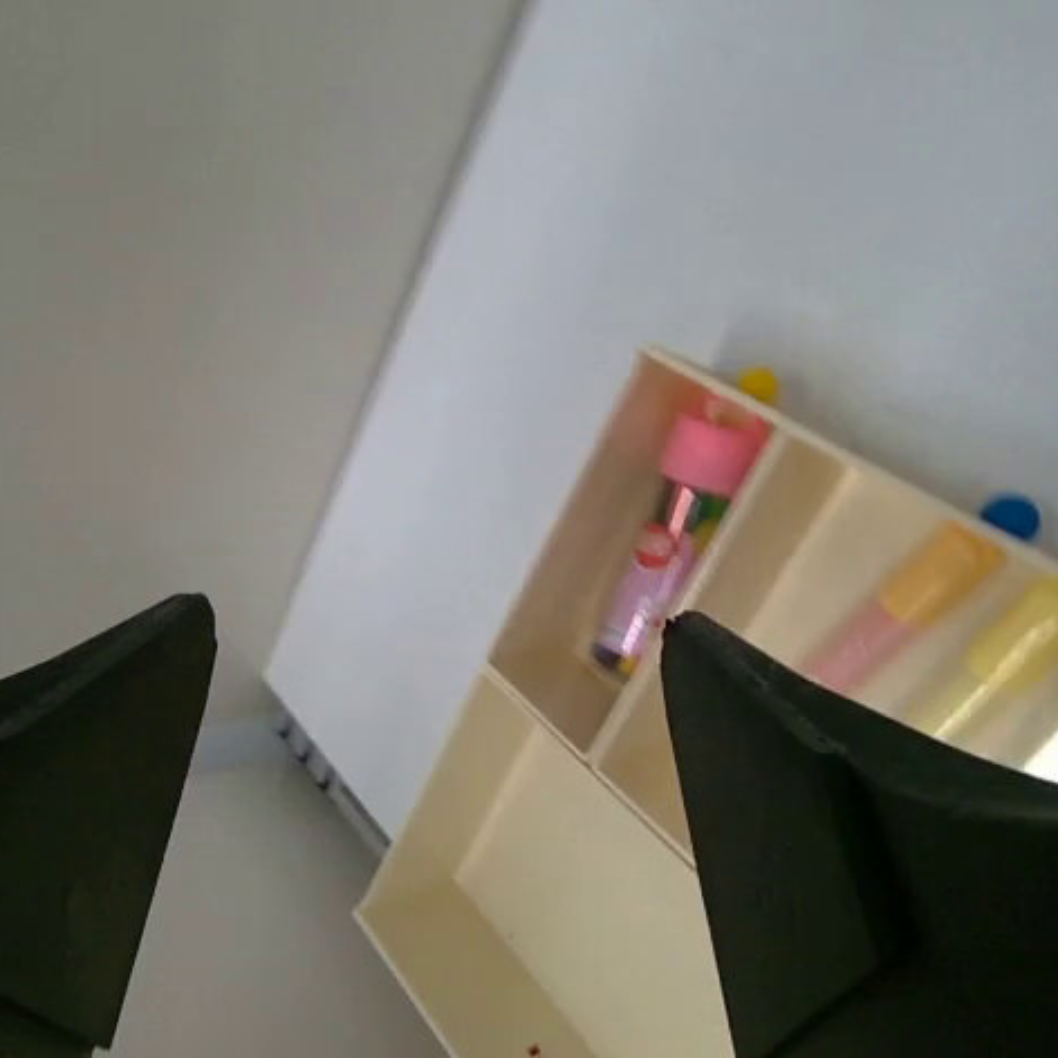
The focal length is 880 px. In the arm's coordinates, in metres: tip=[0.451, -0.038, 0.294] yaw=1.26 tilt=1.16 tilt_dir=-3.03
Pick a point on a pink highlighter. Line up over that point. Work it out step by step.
Pink highlighter: pixel (949, 565)
Going straight down, the gripper lands at: (936, 627)
Gap right in the image ≈ 0.008 m
Gap up in the image ≈ 0.024 m
Image right, in the arm's axes = (cos(yaw), sin(yaw)) = (cos(1.26), sin(1.26)) = (0.306, 0.952)
Image up, in the arm's axes = (-sin(yaw), cos(yaw)) = (-0.952, 0.306)
Move = gap right × image right + gap up × image up = 0.008 × (0.306, 0.952) + 0.024 × (-0.952, 0.306) = (-0.020, 0.015) m
Target = tip + move = (0.451, -0.038) + (-0.020, 0.015) = (0.431, -0.023) m
Length of the move = √((-0.020)² + 0.015²) = 0.025 m
Lined up before the move (within 0.02 m)? 0.025 ≥ 0.02, so no
